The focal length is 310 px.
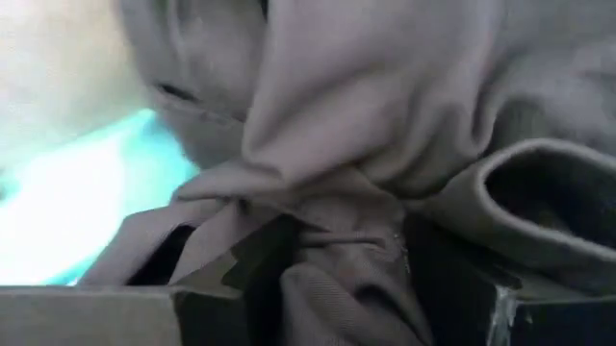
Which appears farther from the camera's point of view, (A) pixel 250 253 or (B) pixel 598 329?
(A) pixel 250 253

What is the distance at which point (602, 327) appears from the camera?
1.49 inches

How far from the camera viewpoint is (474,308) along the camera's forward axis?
0.063 metres

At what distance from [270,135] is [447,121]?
53 mm

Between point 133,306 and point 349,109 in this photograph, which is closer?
point 133,306

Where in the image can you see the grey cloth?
(385,107)

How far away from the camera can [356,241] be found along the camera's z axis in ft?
0.320

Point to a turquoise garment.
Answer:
(88,211)

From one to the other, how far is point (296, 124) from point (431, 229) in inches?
1.96

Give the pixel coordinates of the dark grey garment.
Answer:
(339, 252)

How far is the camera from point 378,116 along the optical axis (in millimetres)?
94

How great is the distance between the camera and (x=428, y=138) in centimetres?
9.4

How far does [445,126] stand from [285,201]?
2.10 inches

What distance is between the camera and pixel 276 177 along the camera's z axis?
9.3cm

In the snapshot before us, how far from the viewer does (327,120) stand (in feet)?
0.306

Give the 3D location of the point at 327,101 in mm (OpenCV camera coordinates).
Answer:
(5, -23, 95)

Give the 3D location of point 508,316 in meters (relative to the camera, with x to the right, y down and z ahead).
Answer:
(0.034, 0.024, 0.054)

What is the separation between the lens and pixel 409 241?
0.096 meters

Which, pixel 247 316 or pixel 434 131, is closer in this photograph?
pixel 247 316

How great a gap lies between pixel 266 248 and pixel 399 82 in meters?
0.063
